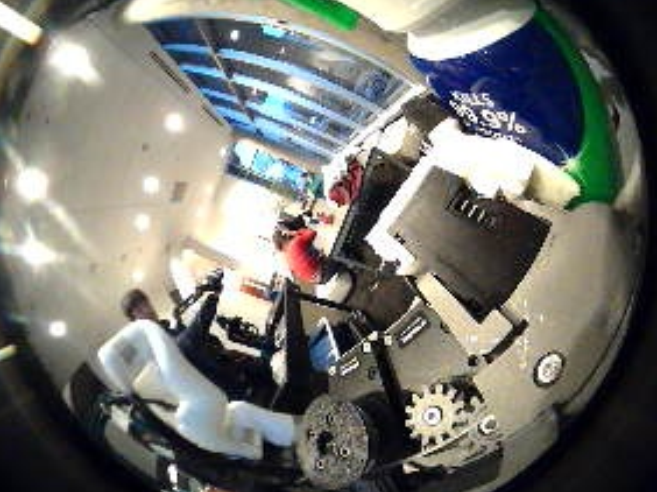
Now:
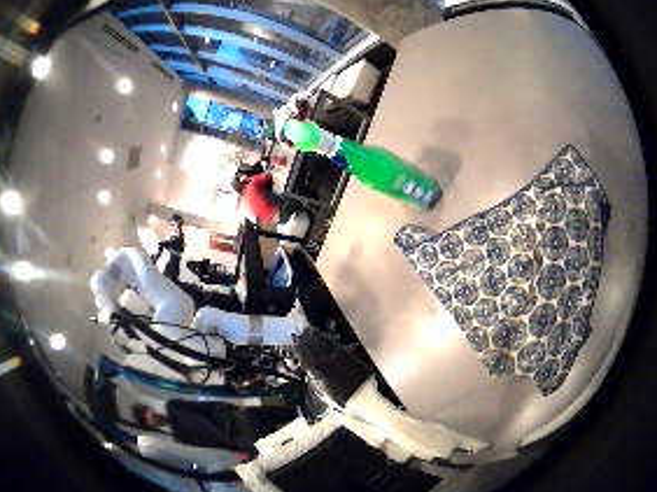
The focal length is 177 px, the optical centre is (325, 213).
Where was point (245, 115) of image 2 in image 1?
[287, 166]
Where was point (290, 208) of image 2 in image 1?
[332, 269]
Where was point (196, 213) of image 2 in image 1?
[233, 255]
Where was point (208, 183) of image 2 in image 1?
[247, 228]
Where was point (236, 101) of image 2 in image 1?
[280, 153]
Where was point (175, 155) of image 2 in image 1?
[219, 196]
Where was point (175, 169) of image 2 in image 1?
[217, 210]
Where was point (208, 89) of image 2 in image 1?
[255, 139]
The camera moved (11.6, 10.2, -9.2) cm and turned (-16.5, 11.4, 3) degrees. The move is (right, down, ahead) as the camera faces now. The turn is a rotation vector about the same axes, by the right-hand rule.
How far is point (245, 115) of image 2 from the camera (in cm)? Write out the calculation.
Match in image 1: (287, 166)
Lens distortion: too large to triangulate
Estimated depth ≈ 530.9 cm
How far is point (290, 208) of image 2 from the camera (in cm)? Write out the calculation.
Match in image 1: (332, 269)
Lens distortion: small
With the camera's turn undone = (332, 269) rotated by (16.5, -11.4, -3) degrees = (298, 217)
Disparity in y = 217 - 208 = 9 px, too small to triangulate
Estimated depth ≈ 215.8 cm
